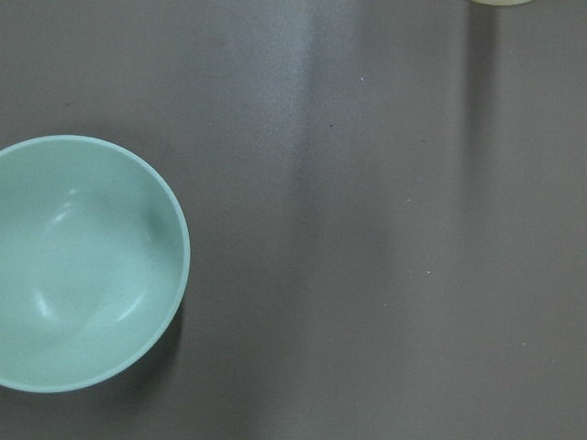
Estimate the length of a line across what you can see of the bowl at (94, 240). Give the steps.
True span ≈ 13.0 cm
Edges: (94, 138), (94, 383)
Span in pixels = 383 - 138 = 245 px
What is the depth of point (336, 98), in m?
0.312
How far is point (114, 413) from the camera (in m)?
0.265
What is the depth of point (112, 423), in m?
0.264
